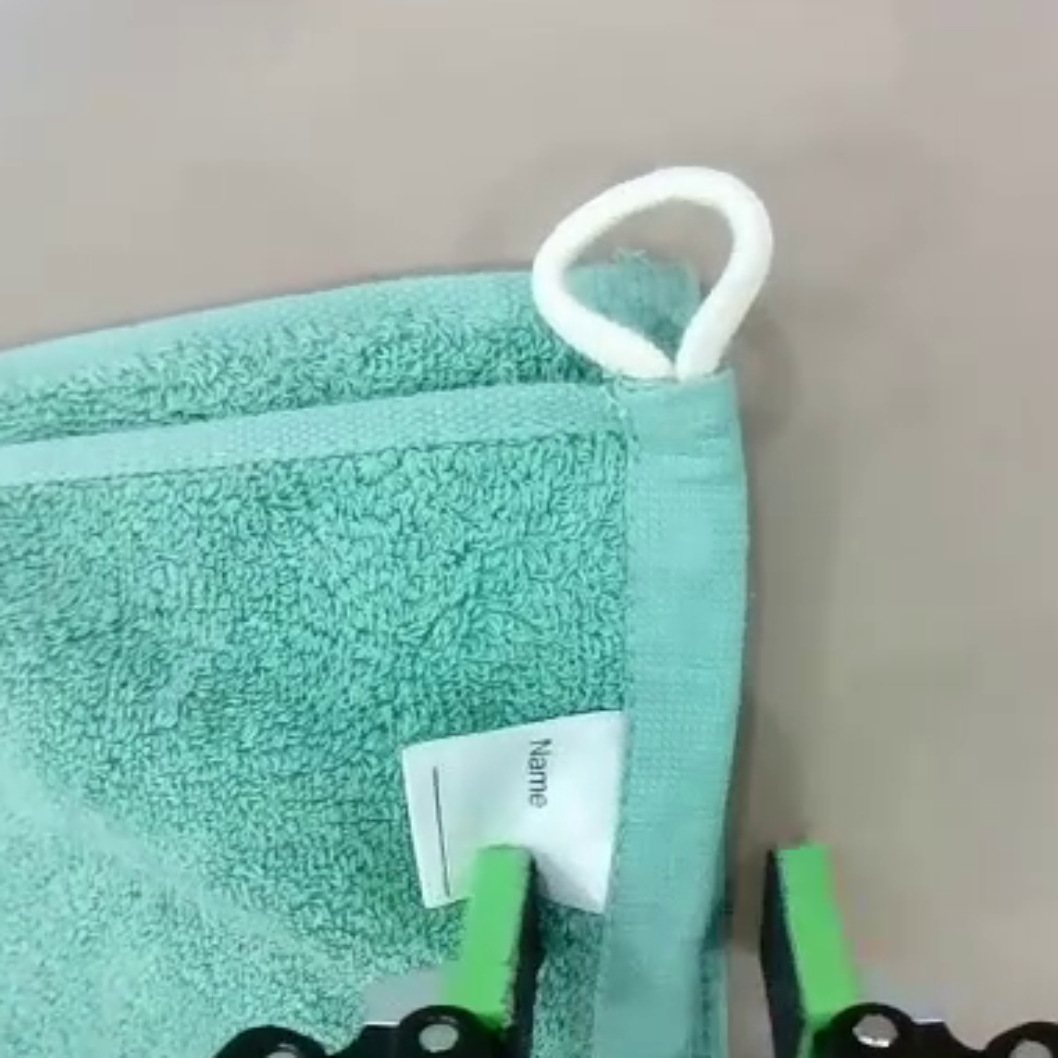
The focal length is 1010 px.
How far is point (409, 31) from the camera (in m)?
0.134
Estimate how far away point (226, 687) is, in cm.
14.3
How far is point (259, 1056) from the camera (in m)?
0.095
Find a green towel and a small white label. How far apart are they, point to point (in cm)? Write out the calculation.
Green towel: pixel (106, 612), depth: about 14.4 cm
Small white label: pixel (540, 787), depth: about 14.0 cm
Offset across the image: about 7.4 cm
Depth offset = 14.4 - 14.0 = 0.4 cm
Straight-line distance = sqrt(offset across the image^2 + depth offset^2) = sqrt(7.4^2 + 0.4^2) = 7.4 cm
